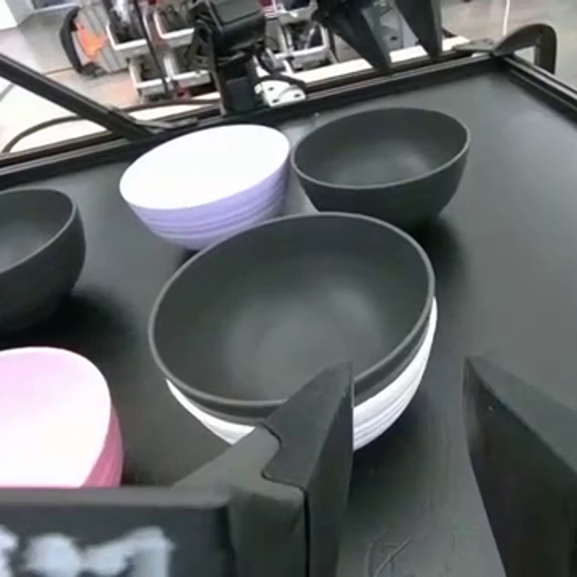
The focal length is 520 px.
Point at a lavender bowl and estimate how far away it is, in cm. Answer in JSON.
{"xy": [207, 181], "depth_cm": 50.4}
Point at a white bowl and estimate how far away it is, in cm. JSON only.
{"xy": [403, 390], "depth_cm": 24.7}
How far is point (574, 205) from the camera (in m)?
0.443
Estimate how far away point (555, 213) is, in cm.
43.7
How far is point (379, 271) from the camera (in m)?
0.311
